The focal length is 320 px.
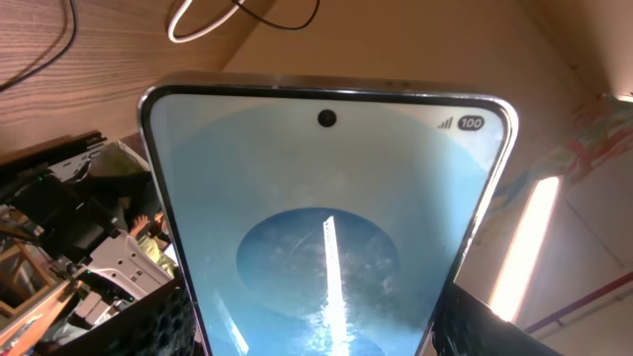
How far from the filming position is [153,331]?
72 millimetres

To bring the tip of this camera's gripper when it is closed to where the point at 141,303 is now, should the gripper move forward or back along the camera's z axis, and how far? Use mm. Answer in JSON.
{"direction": "back", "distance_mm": 24}

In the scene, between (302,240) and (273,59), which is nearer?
(302,240)

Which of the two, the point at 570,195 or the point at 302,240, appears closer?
the point at 302,240

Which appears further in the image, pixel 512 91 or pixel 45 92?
pixel 512 91

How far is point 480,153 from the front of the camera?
0.218ft

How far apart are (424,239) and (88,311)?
1.969 meters

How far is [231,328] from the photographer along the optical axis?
94 mm

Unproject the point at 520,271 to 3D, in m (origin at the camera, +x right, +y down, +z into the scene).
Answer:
(1.295, 0.587, 2.020)

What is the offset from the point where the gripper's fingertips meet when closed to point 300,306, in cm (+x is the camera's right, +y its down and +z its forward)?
(-0.4, 0.2, -0.5)

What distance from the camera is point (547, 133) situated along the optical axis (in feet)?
2.702

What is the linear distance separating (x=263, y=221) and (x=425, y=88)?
0.046m

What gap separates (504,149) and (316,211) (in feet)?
0.140

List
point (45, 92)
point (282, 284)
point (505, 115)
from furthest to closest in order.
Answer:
point (45, 92) > point (282, 284) > point (505, 115)

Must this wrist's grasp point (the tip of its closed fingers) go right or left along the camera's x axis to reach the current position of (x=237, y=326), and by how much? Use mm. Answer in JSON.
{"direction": "left", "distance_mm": 22}

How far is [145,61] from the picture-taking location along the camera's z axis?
0.512 metres

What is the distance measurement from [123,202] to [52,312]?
56.6 centimetres

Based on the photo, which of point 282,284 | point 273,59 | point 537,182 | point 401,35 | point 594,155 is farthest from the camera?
point 537,182

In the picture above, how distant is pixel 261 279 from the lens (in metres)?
0.085

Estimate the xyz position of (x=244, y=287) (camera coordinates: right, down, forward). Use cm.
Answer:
(-2.0, 2.9, 8.7)

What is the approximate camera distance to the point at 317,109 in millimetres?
63

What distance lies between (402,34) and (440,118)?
81.7 cm

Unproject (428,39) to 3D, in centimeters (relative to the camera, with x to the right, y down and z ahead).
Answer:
(27.3, -34.2, 77.8)

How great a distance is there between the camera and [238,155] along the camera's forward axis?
0.068m

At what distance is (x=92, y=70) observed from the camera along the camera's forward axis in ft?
1.373

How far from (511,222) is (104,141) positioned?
288.3 centimetres

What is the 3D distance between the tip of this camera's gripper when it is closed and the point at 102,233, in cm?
46.7
